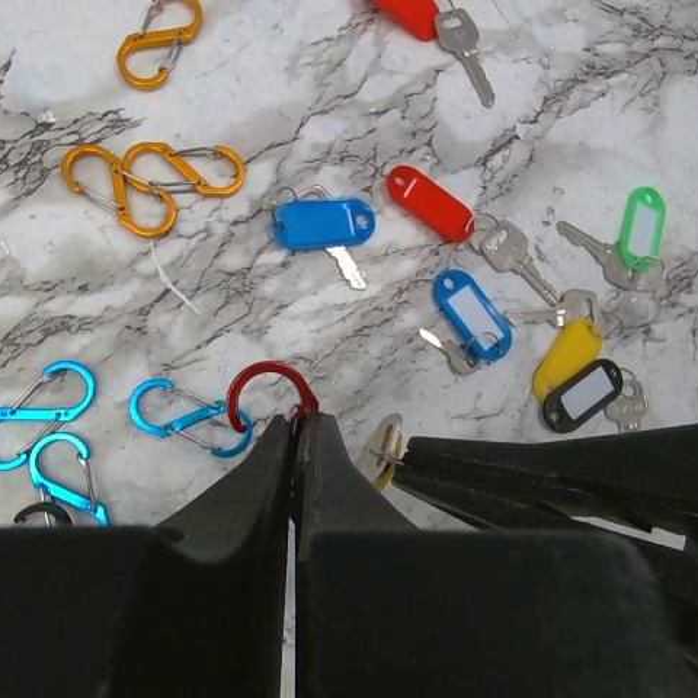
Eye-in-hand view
Would the right arm have the shorter reach to the blue key tag at (483, 327), if arms stood at the photo's left and right edges? -> Yes
Trimming the picture strip by strip from its top, does the red key tag at (412, 188) survive longer than the blue key tag at (483, 327)? -> No
In pixel coordinates where y counts downward from the top row, which of the red key tag at (412, 188) or the blue key tag at (483, 327) has the larger y value? -> The blue key tag
